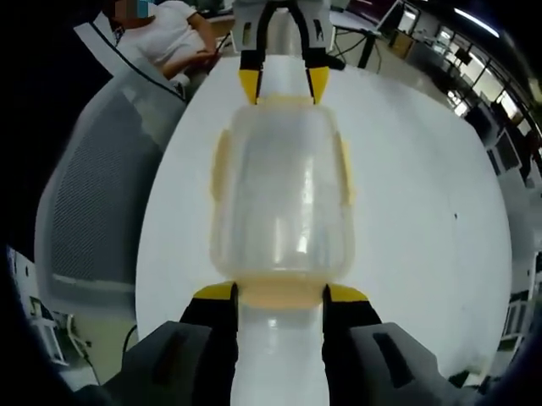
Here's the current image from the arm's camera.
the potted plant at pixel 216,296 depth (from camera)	can't see any potted plant
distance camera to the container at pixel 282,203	18.2 centimetres
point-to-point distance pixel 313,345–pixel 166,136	42.7 centimetres
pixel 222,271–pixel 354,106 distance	39.4 centimetres
